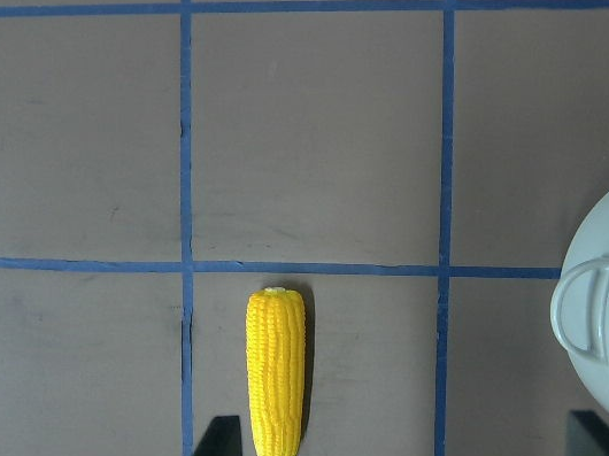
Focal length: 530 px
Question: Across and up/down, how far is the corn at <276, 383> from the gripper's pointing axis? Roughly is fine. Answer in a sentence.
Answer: The sideways and vertical offset from the gripper's axis to the corn at <276, 383> is 8 cm to the left and 10 cm down.

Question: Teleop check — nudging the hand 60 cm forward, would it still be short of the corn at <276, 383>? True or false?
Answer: False

